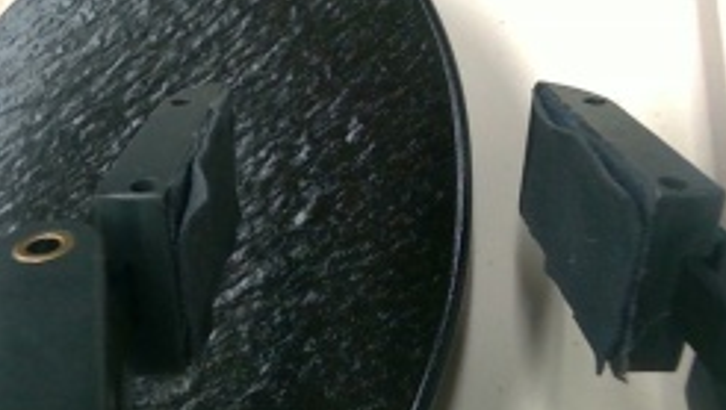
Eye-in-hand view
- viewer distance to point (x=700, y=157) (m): 0.12
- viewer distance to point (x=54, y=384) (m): 0.06
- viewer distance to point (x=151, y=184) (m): 0.08
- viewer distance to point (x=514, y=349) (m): 0.13
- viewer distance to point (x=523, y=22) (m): 0.15
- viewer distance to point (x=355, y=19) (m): 0.14
